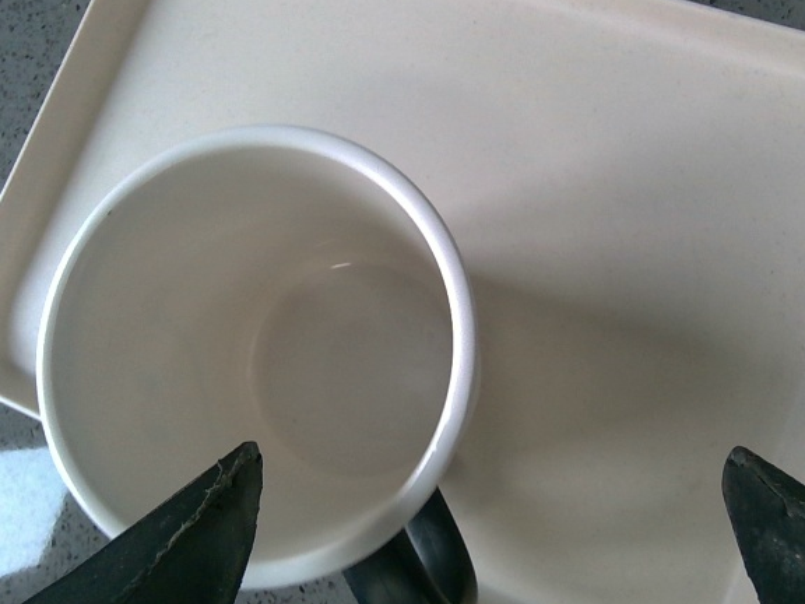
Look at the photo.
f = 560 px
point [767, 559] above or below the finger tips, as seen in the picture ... Below.
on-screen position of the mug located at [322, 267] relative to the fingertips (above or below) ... Above.
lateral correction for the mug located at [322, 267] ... Left.
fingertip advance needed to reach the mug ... 4.2 inches.
